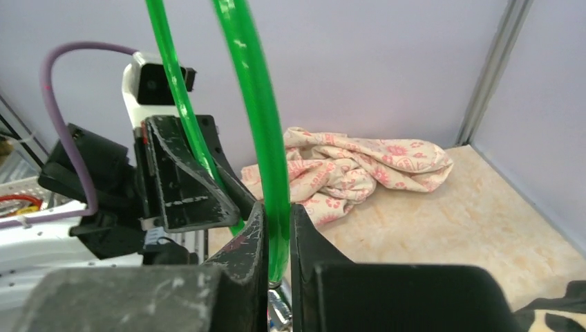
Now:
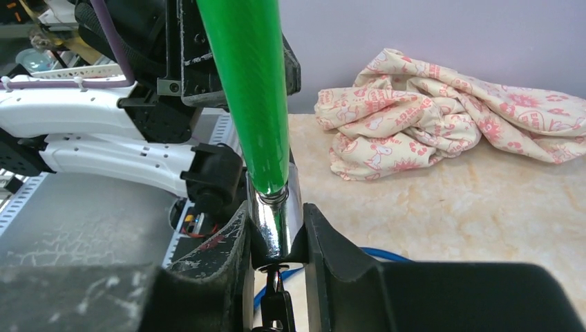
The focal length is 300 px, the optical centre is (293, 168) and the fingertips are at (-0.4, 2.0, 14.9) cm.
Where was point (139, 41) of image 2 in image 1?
[104, 182]
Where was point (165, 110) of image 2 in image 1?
[121, 230]
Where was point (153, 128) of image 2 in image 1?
[108, 247]
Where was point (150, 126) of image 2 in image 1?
[104, 246]
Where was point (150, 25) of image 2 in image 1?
[112, 168]
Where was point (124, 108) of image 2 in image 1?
[76, 236]
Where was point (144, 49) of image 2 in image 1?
[105, 188]
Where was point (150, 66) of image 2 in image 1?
[112, 200]
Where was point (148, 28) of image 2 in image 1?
[110, 171]
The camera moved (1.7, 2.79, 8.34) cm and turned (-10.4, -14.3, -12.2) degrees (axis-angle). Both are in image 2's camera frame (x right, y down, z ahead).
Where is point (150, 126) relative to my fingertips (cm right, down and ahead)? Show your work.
Same point in image 1: (104, 246)
Lens distortion: small
Without the rotation = (104, 246) rotated by (10.4, 14.3, 12.2) degrees = (193, 156)
Disparity in x = 193 - 150 = 43 px
Pixels from centre = 193 - 293 = -100 px
Depth = (focal length * move right - pixels from centre * move ahead) / disparity = (300 * 1.7 - (-100) * 8.34) / 43 = (510 - (-834)) / 43 = 1344 / 43 = 31.3 cm
Right of the camera = (x - centre x) * depth / focal length = (150 - 293) * 31.3 / 300 = -14.9 cm
Down from the camera = (y - centre y) * depth / focal length = (126 - 168) * 31.3 / 300 = -4.4 cm
Offset = (right, down, depth) - fingertips = (-14.9, -4.4, 31.3) - (-0.4, 2.0, 14.9) = (-14.5, -6.4, 16.4) cm
Between the fingers? no
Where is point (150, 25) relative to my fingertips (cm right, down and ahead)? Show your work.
Same point in image 1: (112, 168)
Lens distortion: small
Without the rotation = (112, 168) rotated by (10.4, 14.3, 12.2) degrees = (208, 88)
Disparity in y = 88 - 25 = 63 px
Pixels from centre = 88 - 168 = -80 px
Depth = (focal length * move down - pixels from centre * move ahead) / disparity = (300 * 2.79 - (-80) * 8.34) / 63 = (837 - (-667.2)) / 63 = 1504.2 / 63 = 23.9 cm
Right of the camera: about -11.4 cm
Down from the camera: about -11.5 cm
Offset = (right, down, depth) - fingertips = (-11.4, -11.5, 23.9) - (-0.4, 2.0, 14.9) = (-11.0, -13.5, 9.0) cm
Between the fingers? no
